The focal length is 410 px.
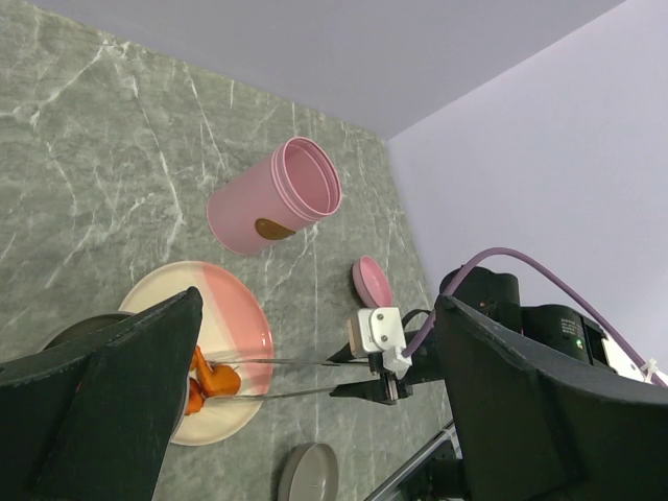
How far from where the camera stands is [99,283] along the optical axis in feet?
1.39

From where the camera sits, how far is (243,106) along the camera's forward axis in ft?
2.28

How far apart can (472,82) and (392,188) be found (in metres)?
0.30

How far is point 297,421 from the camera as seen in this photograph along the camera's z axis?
1.837 feet

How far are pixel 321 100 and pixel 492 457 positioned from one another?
2.727 feet

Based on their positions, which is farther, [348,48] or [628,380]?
[348,48]

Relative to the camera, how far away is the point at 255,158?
2.209 feet

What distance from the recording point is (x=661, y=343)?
76.6cm

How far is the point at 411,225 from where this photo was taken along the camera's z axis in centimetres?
107.6

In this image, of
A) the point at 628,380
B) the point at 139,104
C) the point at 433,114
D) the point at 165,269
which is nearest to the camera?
the point at 628,380

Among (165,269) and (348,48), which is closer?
(165,269)

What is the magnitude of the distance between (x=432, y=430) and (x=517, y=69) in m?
0.80

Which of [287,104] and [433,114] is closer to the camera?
[287,104]

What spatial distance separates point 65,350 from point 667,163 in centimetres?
97.2

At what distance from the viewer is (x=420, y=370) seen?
42.3cm

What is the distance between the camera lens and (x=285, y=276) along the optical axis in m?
0.64

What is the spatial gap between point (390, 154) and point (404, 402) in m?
0.64

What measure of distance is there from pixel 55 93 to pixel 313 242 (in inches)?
16.31

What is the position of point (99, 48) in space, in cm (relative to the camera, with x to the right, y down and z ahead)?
(-29.7, -26.1, 51.6)

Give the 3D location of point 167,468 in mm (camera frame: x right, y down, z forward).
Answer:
(-169, 220, 414)

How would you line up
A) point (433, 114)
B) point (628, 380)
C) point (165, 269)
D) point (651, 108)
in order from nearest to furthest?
point (628, 380), point (165, 269), point (651, 108), point (433, 114)

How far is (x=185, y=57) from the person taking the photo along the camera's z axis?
62.1cm

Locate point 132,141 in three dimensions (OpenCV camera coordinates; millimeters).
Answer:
(-251, -140, 508)
